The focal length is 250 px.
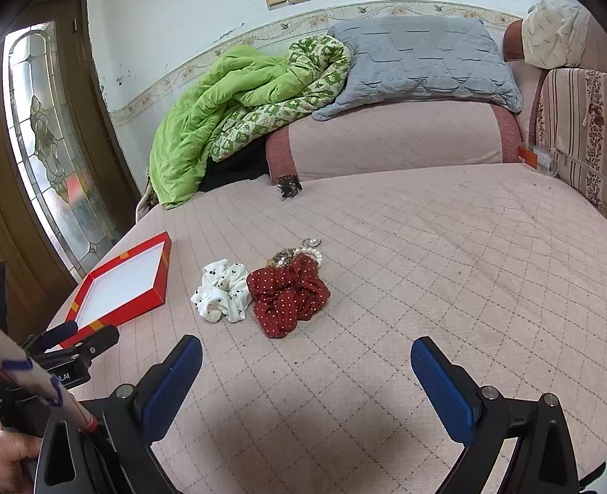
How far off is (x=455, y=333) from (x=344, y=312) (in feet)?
0.40

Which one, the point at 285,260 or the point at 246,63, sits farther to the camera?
the point at 246,63

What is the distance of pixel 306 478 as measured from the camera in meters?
0.13

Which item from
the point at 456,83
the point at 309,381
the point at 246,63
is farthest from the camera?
the point at 246,63

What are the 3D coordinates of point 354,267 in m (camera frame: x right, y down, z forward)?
(0.068, 0.027, 0.332)

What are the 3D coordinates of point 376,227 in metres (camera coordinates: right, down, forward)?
(0.118, -0.032, 0.400)

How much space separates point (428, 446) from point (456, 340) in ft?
0.35

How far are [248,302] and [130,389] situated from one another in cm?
25.1

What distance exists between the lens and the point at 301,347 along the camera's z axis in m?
0.24

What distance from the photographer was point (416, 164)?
62.6 centimetres

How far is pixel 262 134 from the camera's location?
0.72 meters

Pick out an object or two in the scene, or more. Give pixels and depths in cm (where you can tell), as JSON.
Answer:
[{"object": "white cherry-print scrunchie", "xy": [222, 289]}, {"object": "red dotted scrunchie", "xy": [286, 296], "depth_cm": 26.2}, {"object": "striped headboard", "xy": [589, 144]}, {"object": "glass door", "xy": [47, 157]}, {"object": "white floor", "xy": [117, 306]}]

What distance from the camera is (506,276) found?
0.773 feet

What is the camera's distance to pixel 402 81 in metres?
0.55

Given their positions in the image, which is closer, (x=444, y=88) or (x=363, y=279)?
(x=363, y=279)

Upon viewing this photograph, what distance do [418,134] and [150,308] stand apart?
72.8cm

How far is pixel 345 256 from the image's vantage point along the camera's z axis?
0.36 meters

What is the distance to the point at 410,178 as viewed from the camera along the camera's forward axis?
0.54 meters
